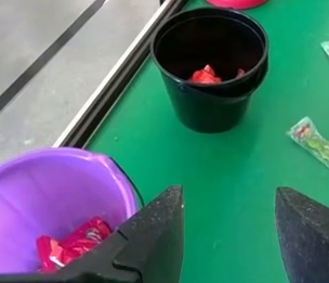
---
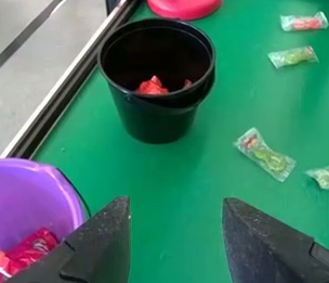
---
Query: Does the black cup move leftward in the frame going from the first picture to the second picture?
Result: yes
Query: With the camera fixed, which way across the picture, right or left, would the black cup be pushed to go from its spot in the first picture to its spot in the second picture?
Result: left
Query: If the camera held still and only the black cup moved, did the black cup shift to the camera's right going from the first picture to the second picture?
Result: no
